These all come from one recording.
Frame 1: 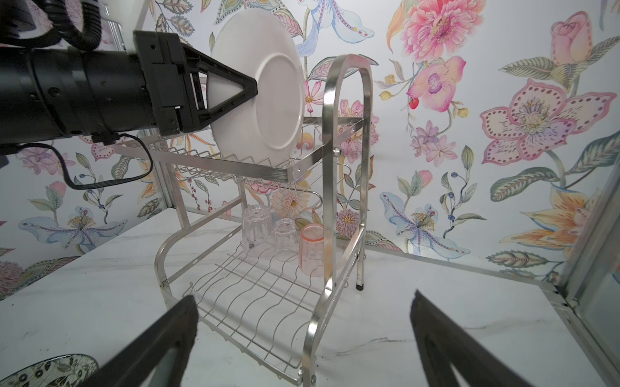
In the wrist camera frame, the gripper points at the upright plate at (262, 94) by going up.
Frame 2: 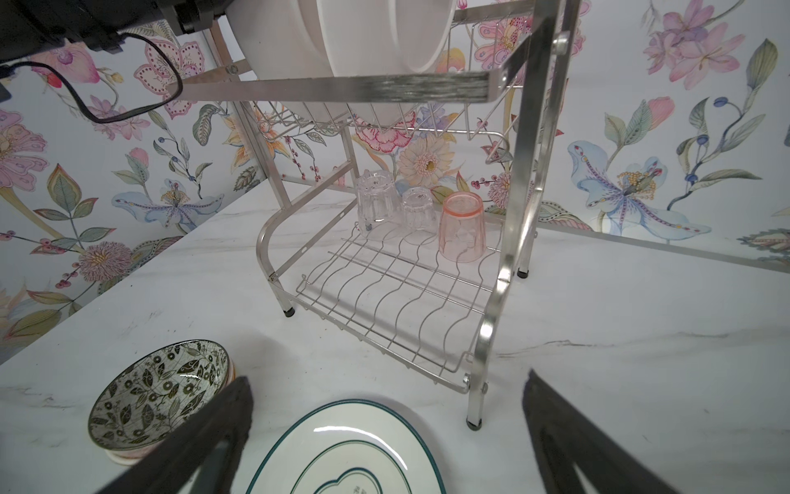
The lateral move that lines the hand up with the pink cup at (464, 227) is 114 millimetres right.
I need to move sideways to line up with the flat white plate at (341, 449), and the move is 45 millimetres left.
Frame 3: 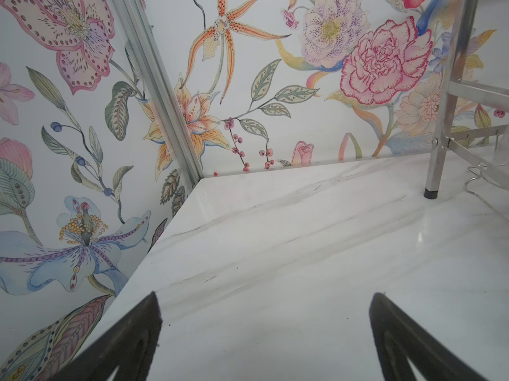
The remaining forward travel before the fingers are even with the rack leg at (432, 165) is 211 millimetres.
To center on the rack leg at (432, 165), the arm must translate right.
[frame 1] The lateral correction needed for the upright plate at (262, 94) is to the left.
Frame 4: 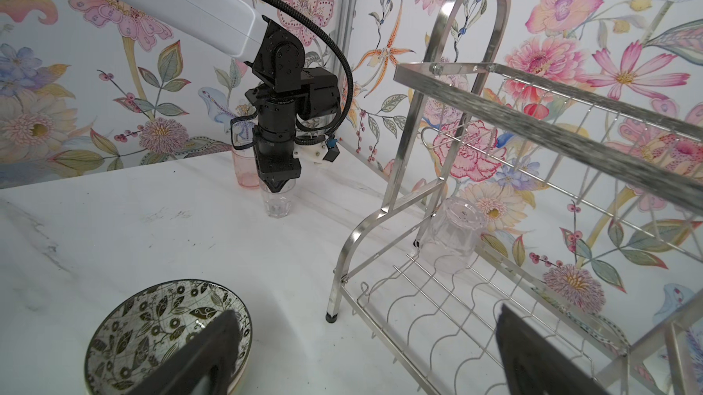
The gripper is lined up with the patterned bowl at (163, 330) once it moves 198 millimetres left and 160 millimetres down.
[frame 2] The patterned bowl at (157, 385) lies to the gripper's left.
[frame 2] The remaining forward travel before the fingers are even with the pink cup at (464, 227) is 282 millimetres.
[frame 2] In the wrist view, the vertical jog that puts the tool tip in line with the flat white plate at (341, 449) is 250 millimetres down.
